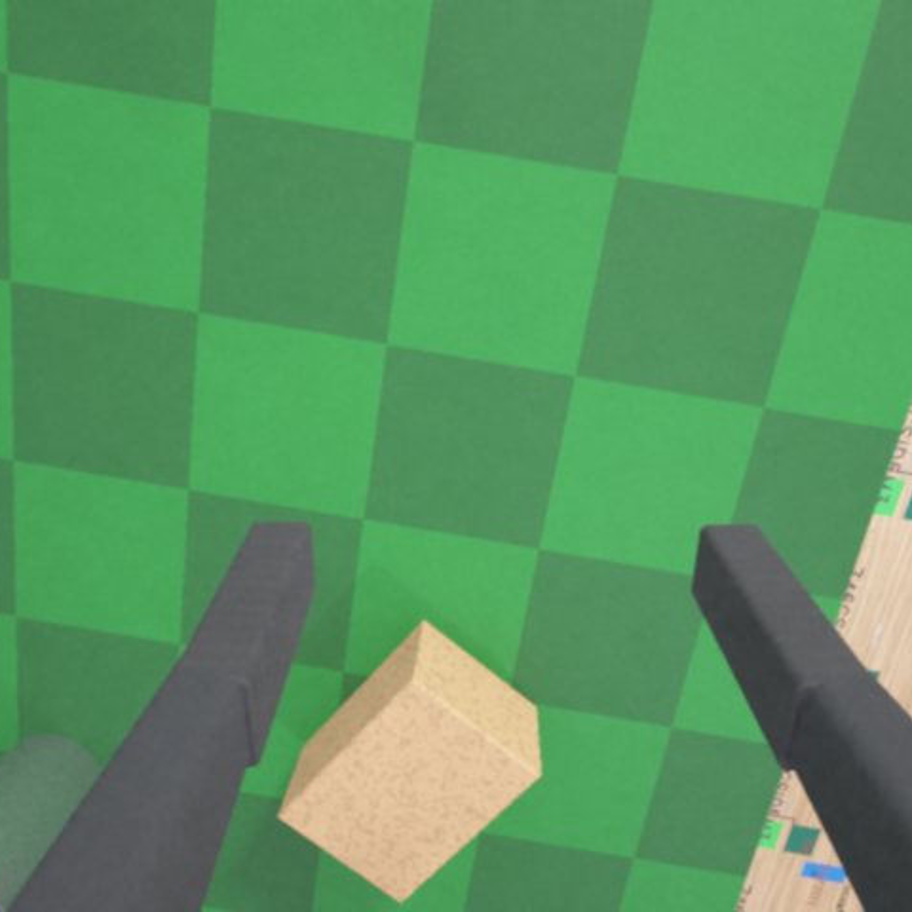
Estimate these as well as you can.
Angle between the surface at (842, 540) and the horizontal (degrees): 0
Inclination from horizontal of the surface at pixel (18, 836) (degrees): 89
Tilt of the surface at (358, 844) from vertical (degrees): 90
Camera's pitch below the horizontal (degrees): 73
